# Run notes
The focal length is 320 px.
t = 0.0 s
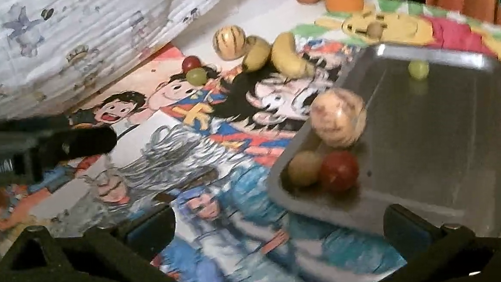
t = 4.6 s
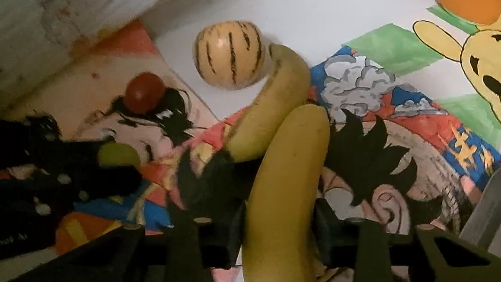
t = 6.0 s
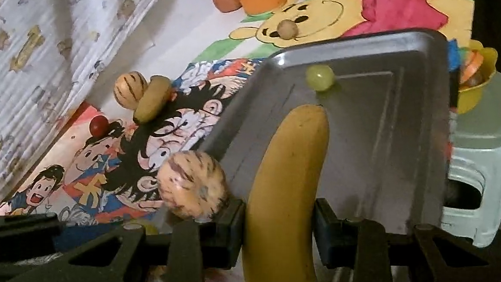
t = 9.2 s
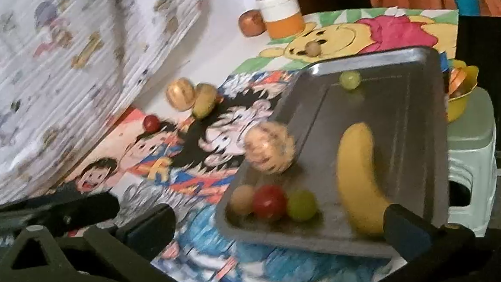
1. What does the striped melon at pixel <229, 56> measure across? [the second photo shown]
Around 5 centimetres.
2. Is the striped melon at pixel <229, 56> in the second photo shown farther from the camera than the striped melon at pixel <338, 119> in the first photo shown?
No.
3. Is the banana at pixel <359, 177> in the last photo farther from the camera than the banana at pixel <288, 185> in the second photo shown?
Yes.
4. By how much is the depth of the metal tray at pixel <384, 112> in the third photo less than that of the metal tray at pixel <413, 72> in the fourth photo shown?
13 centimetres.
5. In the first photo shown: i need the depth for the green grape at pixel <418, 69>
Around 36 centimetres.
